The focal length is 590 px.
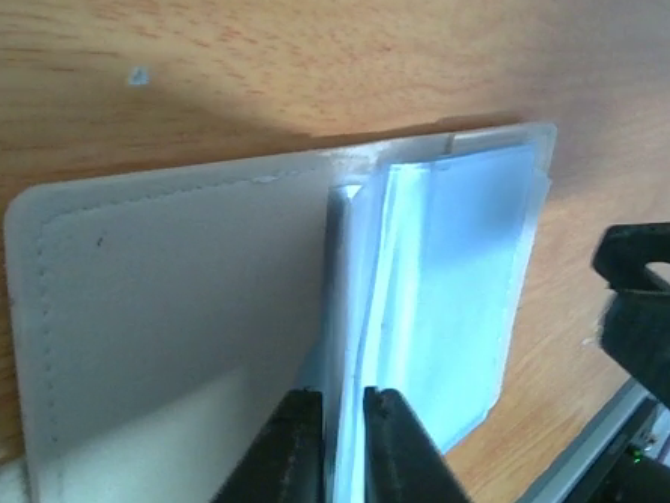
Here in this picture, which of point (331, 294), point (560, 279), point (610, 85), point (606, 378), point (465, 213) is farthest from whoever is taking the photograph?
point (606, 378)

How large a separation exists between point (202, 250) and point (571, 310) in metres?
0.22

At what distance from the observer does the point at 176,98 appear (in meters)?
0.09

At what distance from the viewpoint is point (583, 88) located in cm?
20.7

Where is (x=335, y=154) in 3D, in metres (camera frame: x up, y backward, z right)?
(0.020, -0.118, 0.000)

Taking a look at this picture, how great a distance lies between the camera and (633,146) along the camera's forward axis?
0.896 ft

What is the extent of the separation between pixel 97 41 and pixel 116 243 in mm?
29

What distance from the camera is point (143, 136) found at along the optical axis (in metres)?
0.09

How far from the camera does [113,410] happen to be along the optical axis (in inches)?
3.76

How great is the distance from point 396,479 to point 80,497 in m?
0.06

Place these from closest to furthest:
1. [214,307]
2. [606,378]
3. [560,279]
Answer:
[214,307], [560,279], [606,378]

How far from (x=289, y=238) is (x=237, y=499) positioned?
0.189ft

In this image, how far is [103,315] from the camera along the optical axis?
0.292 feet

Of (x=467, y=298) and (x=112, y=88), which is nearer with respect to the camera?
(x=112, y=88)

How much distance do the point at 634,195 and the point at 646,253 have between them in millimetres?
146

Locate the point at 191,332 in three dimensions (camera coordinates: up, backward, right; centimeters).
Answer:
(-1.4, -10.2, -2.4)

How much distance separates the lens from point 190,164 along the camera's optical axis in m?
0.10

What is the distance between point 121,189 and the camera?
0.09 meters

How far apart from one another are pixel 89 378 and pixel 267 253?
3.6 centimetres

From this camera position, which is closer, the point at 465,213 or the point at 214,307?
the point at 214,307

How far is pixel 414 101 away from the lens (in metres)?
0.14

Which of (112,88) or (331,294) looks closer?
(112,88)

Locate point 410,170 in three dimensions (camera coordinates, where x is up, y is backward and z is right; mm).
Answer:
(19, -134, 17)
